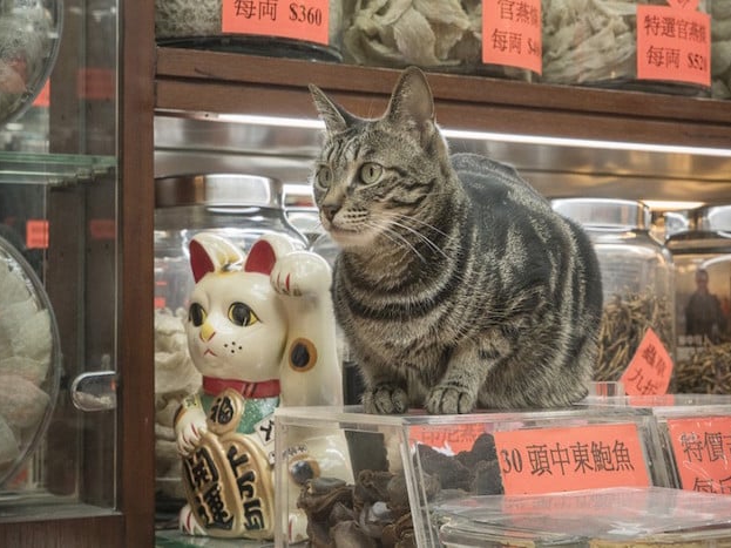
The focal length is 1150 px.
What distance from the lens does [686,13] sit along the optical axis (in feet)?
4.76

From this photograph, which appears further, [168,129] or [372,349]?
[168,129]

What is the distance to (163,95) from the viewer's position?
116cm

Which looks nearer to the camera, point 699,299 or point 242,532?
point 242,532

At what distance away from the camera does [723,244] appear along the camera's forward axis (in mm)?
1700

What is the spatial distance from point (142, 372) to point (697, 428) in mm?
531

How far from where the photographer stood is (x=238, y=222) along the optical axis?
55.1 inches

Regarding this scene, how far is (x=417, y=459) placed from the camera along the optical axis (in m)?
0.90

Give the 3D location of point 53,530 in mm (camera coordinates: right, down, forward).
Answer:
(-291, 240, 1076)

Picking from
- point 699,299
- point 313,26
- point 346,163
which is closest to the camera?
point 346,163

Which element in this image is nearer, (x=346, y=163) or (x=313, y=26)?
(x=346, y=163)

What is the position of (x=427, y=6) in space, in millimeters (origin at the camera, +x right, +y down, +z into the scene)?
(71, -305, 1311)

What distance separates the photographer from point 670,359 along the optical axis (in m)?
1.57

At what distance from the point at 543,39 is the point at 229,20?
0.42 metres

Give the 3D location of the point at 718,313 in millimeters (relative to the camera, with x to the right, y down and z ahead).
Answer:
(518, 59, 1679)

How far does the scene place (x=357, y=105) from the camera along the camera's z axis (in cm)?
126

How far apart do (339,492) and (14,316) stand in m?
0.34

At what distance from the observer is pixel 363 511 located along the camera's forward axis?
0.98 meters

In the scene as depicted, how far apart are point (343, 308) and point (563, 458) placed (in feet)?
0.86

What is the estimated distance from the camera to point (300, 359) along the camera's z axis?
3.96 feet

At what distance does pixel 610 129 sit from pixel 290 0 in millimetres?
420

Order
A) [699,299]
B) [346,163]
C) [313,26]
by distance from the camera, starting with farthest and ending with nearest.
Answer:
[699,299], [313,26], [346,163]

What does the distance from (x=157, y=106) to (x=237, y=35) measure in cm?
12
